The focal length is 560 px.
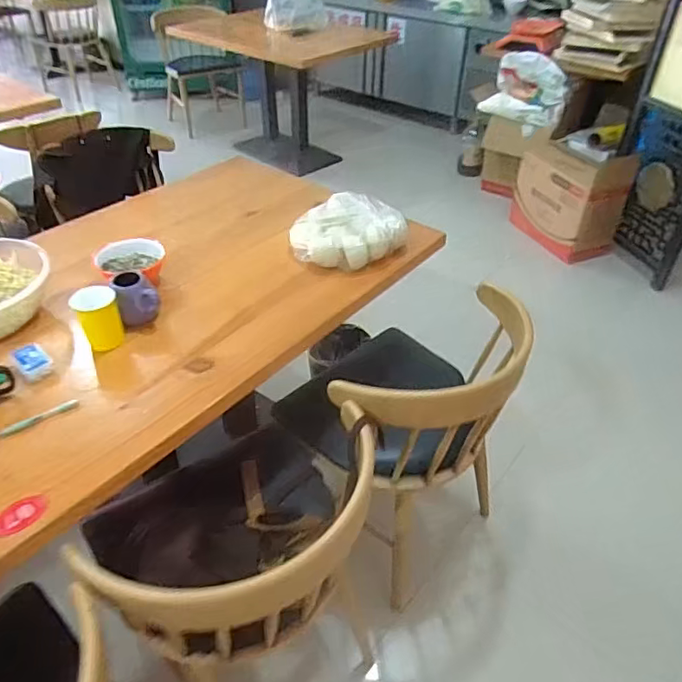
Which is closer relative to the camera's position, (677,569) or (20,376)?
(20,376)

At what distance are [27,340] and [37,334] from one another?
0.073 ft

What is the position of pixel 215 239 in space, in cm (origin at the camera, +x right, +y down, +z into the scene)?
(-32.8, -26.7, 147.0)

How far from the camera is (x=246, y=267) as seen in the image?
1356 millimetres

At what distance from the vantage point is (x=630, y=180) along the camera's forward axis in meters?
2.490

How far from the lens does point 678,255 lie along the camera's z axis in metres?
2.506

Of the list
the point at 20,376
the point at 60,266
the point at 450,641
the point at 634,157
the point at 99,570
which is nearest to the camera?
the point at 99,570

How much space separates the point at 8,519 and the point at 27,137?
1.703 meters

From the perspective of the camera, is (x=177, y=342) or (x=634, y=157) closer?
(x=177, y=342)

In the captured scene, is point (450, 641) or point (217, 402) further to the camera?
point (450, 641)

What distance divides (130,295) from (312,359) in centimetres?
89.1

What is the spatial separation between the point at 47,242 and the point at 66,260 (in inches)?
2.68

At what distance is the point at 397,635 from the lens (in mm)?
1463

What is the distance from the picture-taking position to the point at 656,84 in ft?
7.707

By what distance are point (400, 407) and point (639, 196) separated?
206.9 cm

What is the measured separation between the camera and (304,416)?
4.739 feet

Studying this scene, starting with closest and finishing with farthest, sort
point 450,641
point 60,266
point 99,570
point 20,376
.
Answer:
point 99,570 → point 20,376 → point 60,266 → point 450,641

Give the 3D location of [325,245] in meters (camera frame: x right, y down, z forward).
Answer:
(-0.035, -0.223, 1.305)

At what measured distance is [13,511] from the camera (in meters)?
0.831

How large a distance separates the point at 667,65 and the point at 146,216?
215.6 cm

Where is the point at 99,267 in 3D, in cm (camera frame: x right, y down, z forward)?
(-53.2, -16.2, 123.7)

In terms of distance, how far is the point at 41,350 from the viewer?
107.8 centimetres

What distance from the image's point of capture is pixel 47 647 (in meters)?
1.140
